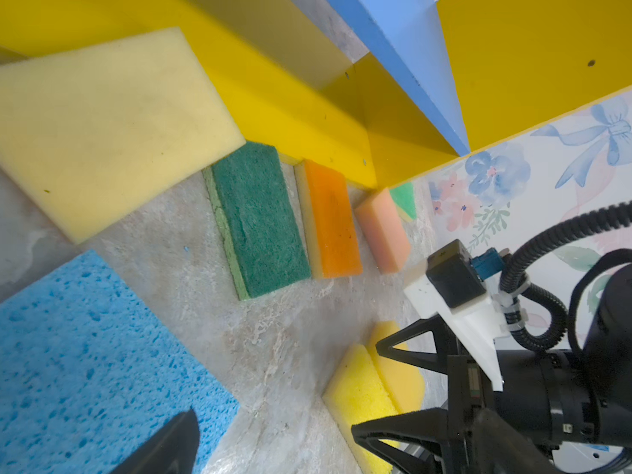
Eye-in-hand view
Query: Is the gripper pointing at the orange sponge @ (378,216) tightly enough, meaning within 30mm? Yes or no?
Result: no
Query: Is the gripper pointing at the green sponge @ (244,180) tightly enough, meaning within 50mm? Yes or no?
Result: no
Query: Left or right: where is the yellow sponge @ (357,401) relative to the jaws?
Result: right
Query: How much approach distance remains between the fingertips and the yellow sponge @ (357,401)?
Result: 132mm
Query: What advance is still needed to bring the fingertips level with the orange sponge @ (378,216)?
Result: 305mm
Query: If the hand keeps moving straight where it points, how far until the fingertips are level with the green sponge @ (244,180)?
Result: 166mm
